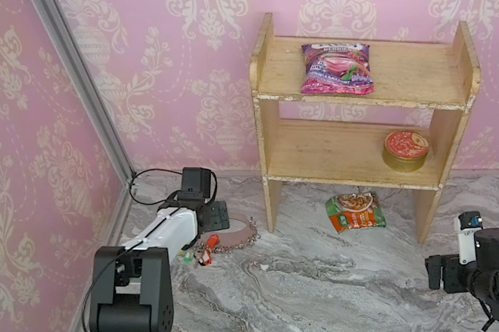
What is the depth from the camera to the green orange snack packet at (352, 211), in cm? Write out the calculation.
Actual span ≈ 13.9 cm
Edge pixels: (326, 214), (378, 208)
Span in pixels = √((378 − 326)² + (214 − 208)²) = 52 px
Focal length ≈ 420 px
Distance = focal length × actual span ÷ span in pixels = 420 × 13.9 ÷ 52 = 112.3 cm
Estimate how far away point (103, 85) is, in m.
1.06
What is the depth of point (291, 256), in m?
1.05
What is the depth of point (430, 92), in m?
0.78
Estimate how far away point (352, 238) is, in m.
1.09
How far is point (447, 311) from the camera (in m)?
0.95
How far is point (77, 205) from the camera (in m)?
1.03
